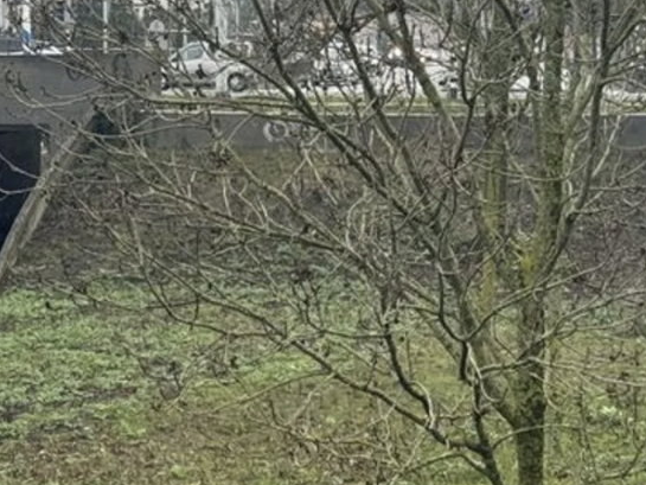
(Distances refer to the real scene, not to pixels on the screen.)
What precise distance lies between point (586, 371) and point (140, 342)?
65.4 ft

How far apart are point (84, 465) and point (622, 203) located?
386 inches

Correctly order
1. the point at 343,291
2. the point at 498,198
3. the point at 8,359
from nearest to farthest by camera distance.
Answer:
the point at 498,198
the point at 343,291
the point at 8,359

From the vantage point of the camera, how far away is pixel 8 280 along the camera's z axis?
41.3 meters

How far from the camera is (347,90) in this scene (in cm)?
1046

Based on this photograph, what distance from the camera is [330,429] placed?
2174 cm

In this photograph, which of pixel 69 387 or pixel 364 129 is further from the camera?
pixel 69 387

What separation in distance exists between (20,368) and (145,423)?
5.13 meters

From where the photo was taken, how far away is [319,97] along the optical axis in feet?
33.4

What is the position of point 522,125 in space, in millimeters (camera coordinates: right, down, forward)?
(1281, -757, 13619)

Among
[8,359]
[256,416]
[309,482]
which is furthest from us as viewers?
[8,359]

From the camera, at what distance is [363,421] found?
22.2 metres

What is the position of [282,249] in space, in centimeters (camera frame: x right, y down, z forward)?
(-24, 4, 1282)

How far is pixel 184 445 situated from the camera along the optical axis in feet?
77.8

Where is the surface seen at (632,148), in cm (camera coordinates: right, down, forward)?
(208, -63, 1416)

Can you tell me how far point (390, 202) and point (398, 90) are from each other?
104cm

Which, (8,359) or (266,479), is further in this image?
(8,359)

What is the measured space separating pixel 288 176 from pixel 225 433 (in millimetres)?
12300

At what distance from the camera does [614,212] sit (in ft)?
48.9

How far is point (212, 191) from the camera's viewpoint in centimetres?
1626

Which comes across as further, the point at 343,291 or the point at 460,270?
the point at 343,291

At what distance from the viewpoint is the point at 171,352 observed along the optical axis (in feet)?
91.1

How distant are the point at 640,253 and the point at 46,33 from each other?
11.5 ft
